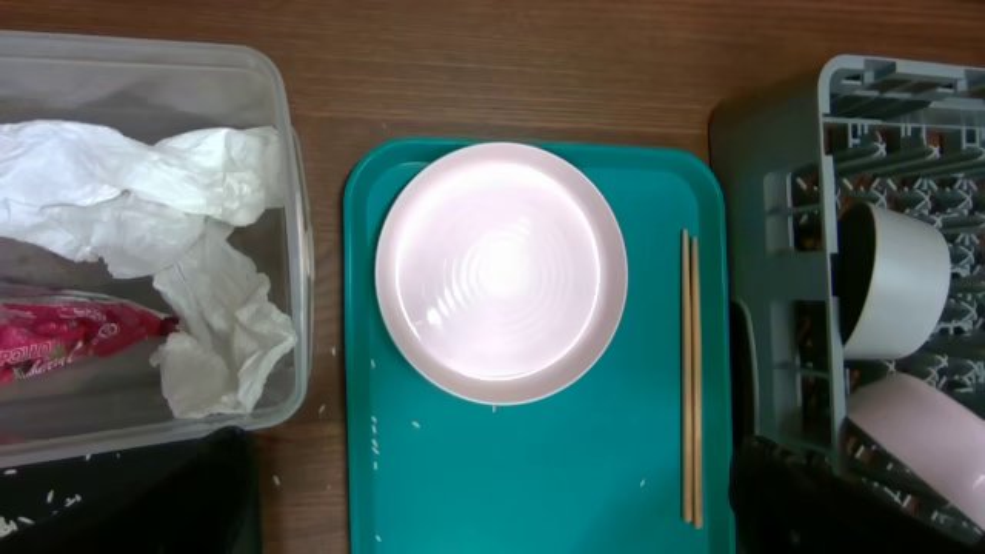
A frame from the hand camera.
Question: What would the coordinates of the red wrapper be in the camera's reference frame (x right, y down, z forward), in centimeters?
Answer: [-21.0, 2.3, 24.1]

